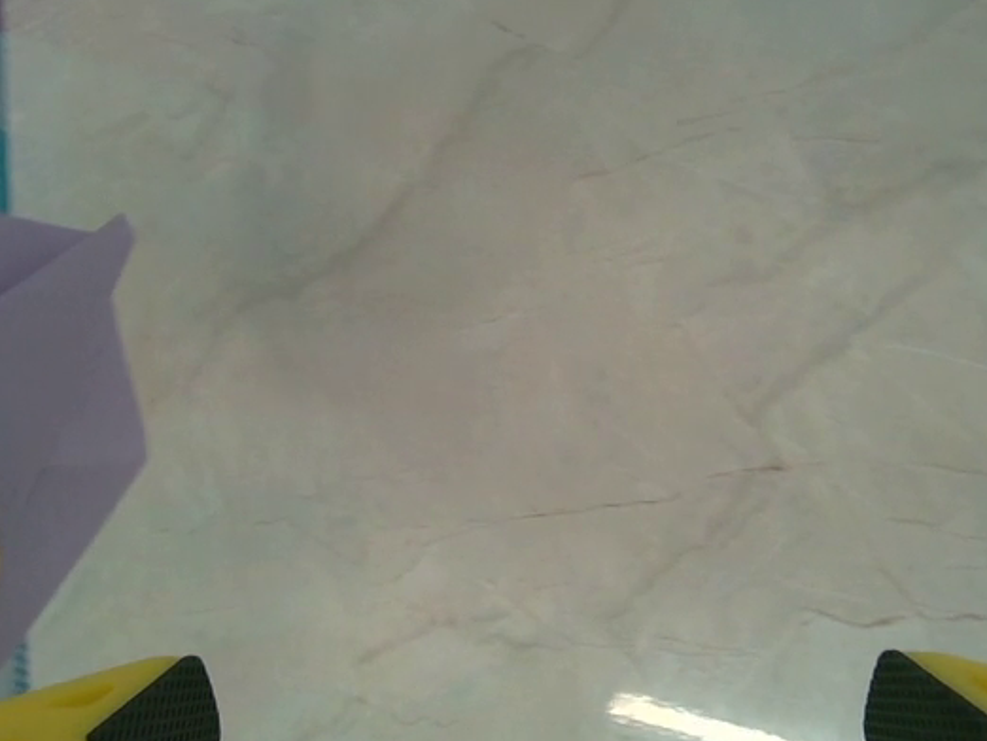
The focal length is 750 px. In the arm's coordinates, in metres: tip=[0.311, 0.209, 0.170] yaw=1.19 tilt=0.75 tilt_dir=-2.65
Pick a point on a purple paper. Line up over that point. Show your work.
Purple paper: at (38, 443)
Going straight down, the gripper lands at: (848, 524)
Gap right in the picture ≈ -0.263 m
Gap up in the picture ≈ 0.026 m
Picture right, in the arm's axes = (cos(yaw), sin(yaw)) = (cos(1.19), sin(1.19)) = (0.372, 0.928)
Picture up, in the arm's axes = (-sin(yaw), cos(yaw)) = (-0.928, 0.372)
Move = gap right × picture right + gap up × picture up = -0.263 × (0.372, 0.928) + 0.026 × (-0.928, 0.372) = (-0.122, -0.234) m
Goal = tip + move = (0.311, 0.209) + (-0.122, -0.234) = (0.189, -0.025) m
Length of the move = √((-0.122)² + (-0.234)²) = 0.264 m
Lined up already (within 0.02 m)? 0.264 ≥ 0.02, so no
